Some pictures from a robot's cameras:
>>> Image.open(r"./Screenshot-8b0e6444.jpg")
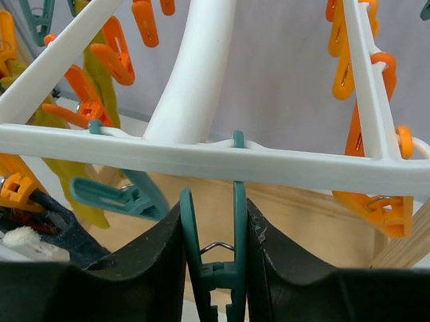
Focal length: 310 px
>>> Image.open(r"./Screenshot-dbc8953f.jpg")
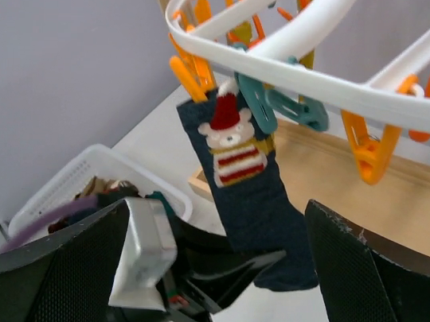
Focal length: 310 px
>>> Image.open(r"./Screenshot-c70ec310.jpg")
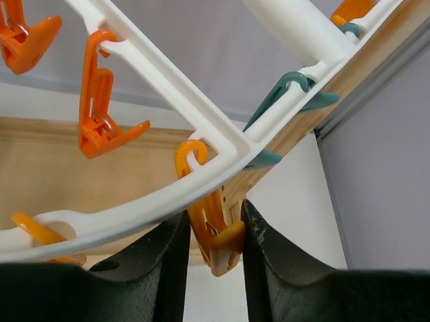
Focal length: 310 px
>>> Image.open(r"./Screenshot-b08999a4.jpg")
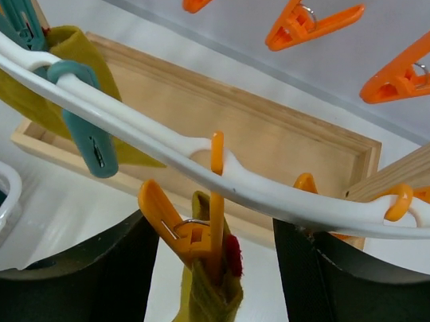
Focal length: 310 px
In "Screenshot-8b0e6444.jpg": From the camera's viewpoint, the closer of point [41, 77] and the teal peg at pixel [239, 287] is the teal peg at pixel [239, 287].
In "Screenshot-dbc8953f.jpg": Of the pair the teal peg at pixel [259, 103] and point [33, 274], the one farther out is the teal peg at pixel [259, 103].
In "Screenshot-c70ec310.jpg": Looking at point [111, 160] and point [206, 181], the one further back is point [111, 160].
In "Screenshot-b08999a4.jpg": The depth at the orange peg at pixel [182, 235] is 12.2 cm.
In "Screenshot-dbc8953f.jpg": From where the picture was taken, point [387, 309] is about 7.5 cm away.
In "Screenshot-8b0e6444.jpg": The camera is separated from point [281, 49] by 52.1 cm.
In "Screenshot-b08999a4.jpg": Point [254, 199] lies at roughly 9.3 cm from the camera.
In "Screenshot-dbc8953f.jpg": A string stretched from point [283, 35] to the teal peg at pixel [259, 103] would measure 5.6 cm.
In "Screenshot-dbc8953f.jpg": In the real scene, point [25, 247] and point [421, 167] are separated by 63.4 cm, point to point.
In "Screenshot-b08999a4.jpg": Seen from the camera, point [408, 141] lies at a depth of 61.8 cm.
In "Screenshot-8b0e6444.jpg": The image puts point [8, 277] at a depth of 3.4 cm.
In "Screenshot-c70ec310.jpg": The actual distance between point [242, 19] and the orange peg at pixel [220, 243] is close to 48.4 cm.
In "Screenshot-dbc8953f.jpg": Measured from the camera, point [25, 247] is 8.7 cm away.
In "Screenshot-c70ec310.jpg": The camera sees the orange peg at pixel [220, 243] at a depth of 12.5 cm.
